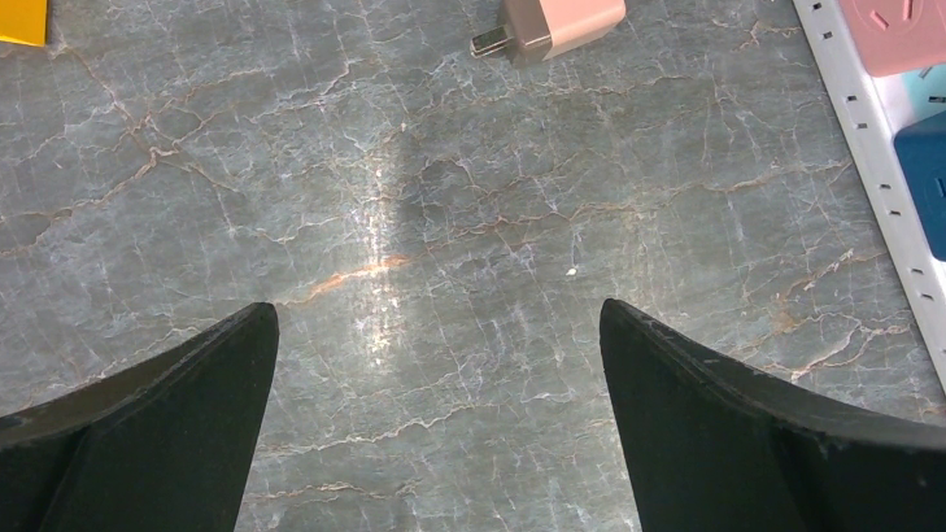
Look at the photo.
Quick one: lateral offset from the jaws to the white power strip? Answer: 0.180 m right
Quick one: lateral offset from the jaws to the small pink charger plug seen at (562, 9)? Answer: 0.049 m right
Teleop check — nudging the hand 0.08 m forward, would it still be short of the small pink charger plug seen at (562, 9)? Return a boolean. Answer: true
How far ahead of the fingertips, in the direction they point, is the white power strip? Answer: approx. 0.106 m
